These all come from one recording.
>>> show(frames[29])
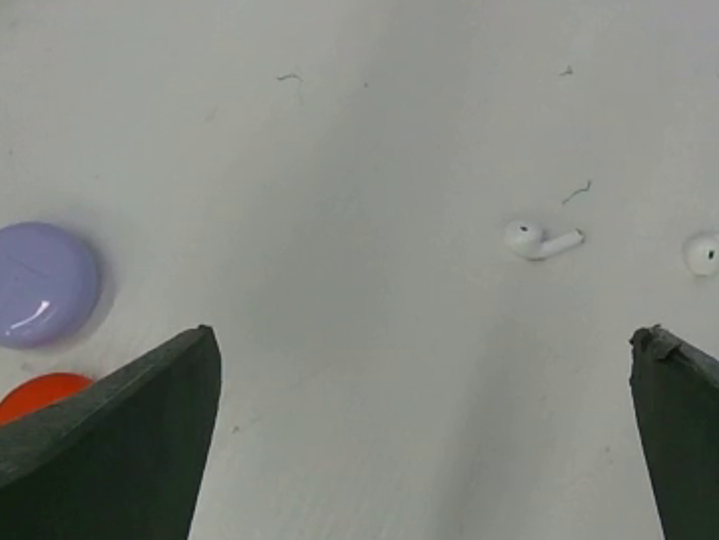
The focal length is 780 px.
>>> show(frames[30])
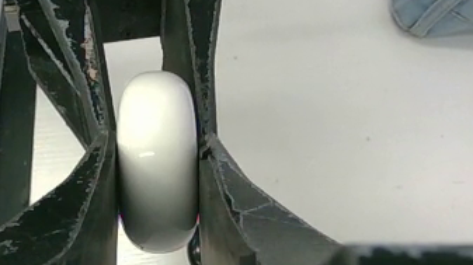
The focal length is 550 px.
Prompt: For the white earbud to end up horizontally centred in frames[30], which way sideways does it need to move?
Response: right

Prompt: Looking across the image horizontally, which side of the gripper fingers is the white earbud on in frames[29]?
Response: right

